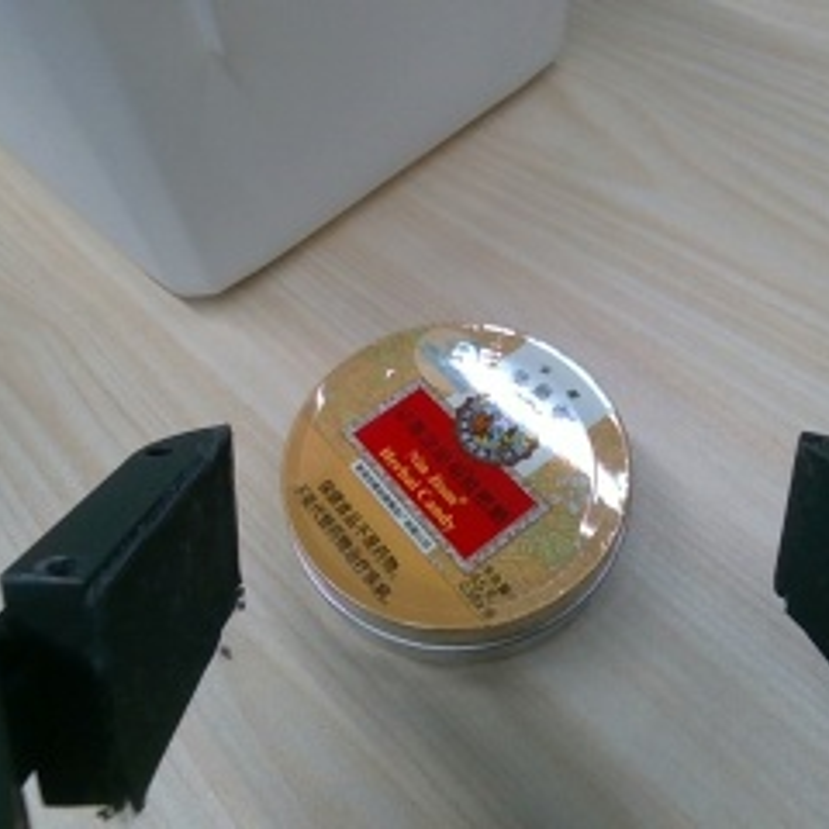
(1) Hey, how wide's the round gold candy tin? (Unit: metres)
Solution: 0.068
